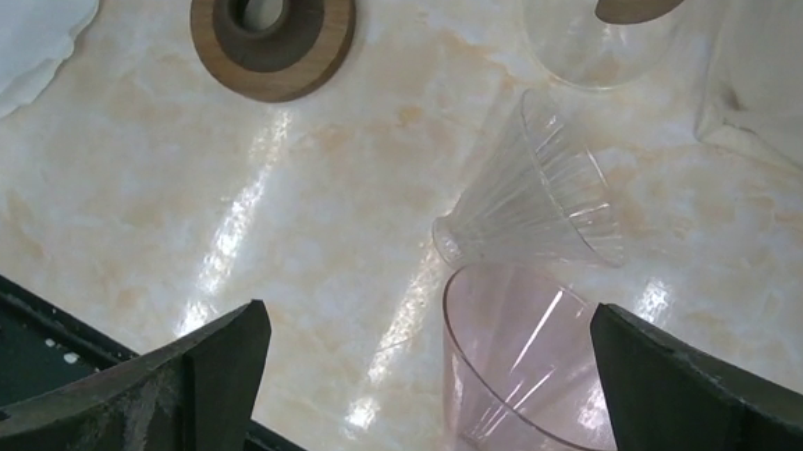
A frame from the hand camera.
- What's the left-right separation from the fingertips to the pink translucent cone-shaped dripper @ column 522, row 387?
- Right by 4.9 centimeters
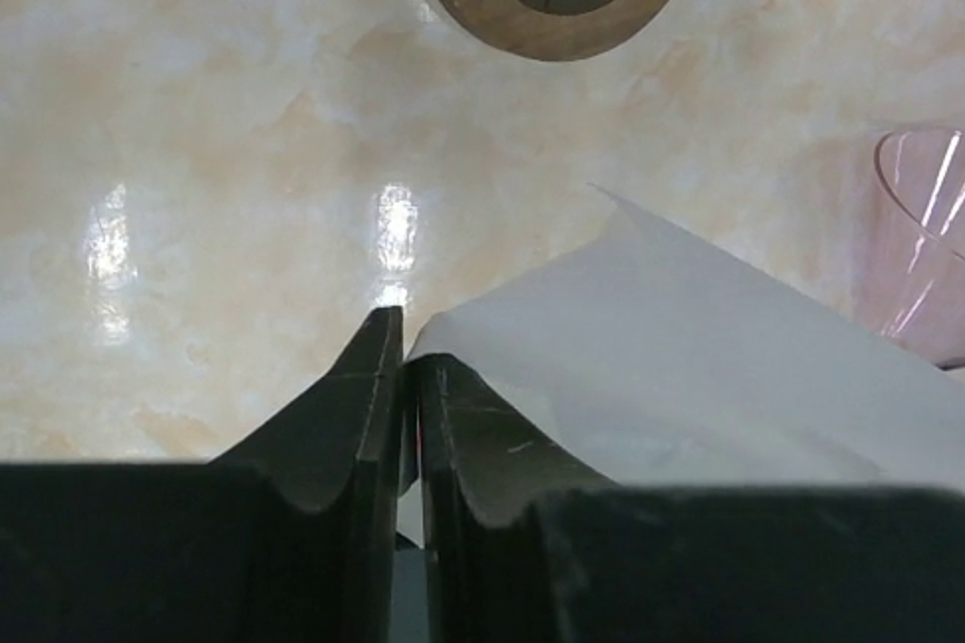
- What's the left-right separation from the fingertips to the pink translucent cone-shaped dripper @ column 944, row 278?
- Right by 27.0 centimeters
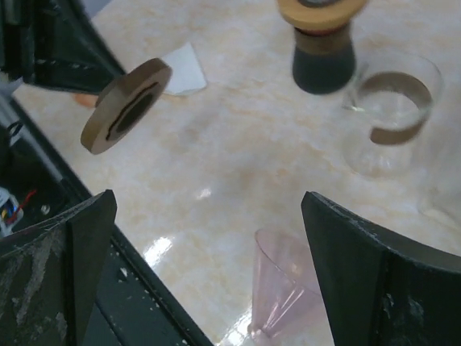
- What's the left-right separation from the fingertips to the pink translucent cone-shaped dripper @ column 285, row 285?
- Right by 8.2 centimeters
